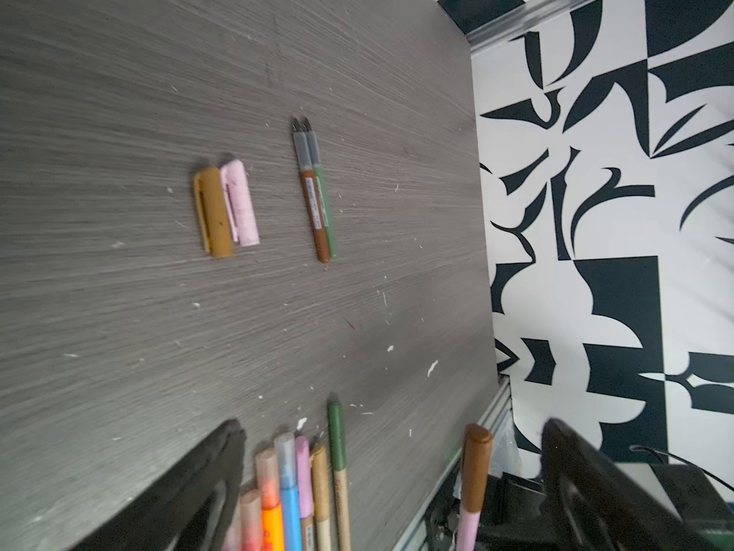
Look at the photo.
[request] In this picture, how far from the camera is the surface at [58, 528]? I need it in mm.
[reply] I'd say 169 mm.
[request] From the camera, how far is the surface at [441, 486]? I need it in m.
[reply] Roughly 0.459 m from the viewpoint.
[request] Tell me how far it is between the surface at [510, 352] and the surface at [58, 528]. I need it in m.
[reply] It comes to 0.746 m.
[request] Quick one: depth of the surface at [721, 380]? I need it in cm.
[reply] Looks like 49.3 cm.
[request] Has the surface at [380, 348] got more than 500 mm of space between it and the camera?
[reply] No
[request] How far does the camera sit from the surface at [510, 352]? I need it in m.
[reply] That's 0.722 m.
